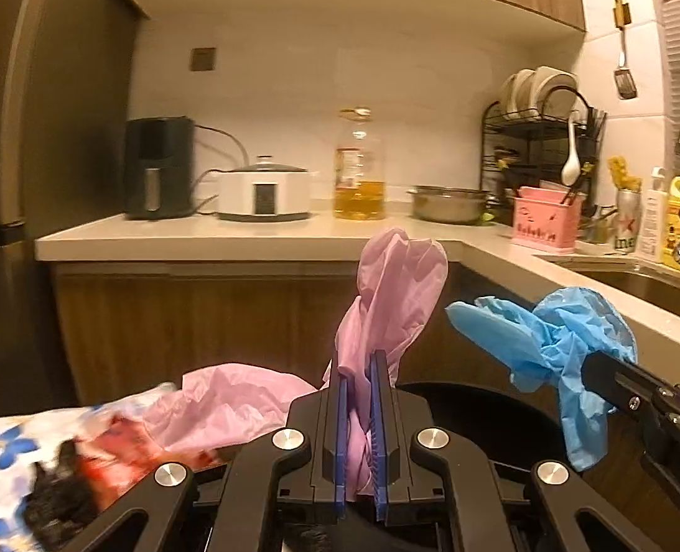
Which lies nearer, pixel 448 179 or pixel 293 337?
pixel 293 337

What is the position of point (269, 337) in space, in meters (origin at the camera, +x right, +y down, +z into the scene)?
(-0.155, 0.136, 0.831)

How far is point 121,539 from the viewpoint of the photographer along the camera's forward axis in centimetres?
4.9

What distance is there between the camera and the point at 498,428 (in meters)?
0.36

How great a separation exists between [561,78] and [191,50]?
48.57 inches

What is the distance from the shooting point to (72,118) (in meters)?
0.78

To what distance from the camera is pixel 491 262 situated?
0.66 m

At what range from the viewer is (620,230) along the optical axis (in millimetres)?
844

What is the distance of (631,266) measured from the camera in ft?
2.47

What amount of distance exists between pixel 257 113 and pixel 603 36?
1.21m

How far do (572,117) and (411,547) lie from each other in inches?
44.38

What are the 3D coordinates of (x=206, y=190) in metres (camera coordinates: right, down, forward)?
(-0.440, -0.278, 1.189)

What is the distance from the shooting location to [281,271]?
0.80 m

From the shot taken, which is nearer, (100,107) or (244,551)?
(244,551)

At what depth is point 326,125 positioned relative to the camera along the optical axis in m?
1.25

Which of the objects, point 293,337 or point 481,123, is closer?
point 293,337

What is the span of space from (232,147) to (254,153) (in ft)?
0.25

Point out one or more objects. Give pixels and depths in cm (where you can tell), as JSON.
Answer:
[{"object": "crumpled pink disposable glove", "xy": [393, 313], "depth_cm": 14.3}, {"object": "crinkled black scrap", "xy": [57, 500]}]
